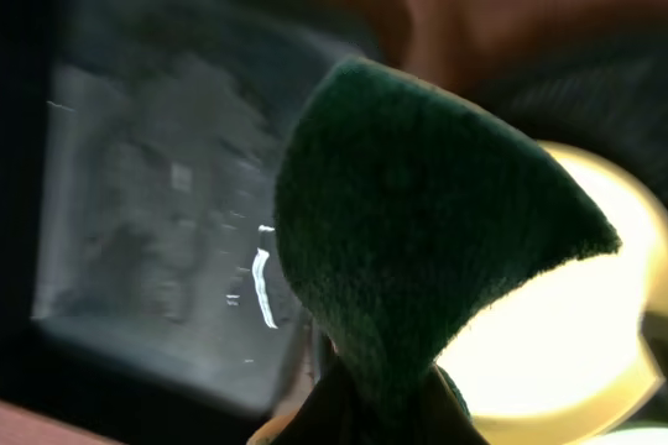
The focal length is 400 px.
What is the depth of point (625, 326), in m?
0.23
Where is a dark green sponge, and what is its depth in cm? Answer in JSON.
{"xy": [432, 210], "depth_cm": 7.3}
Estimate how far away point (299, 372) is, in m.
0.26
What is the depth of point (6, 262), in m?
0.24
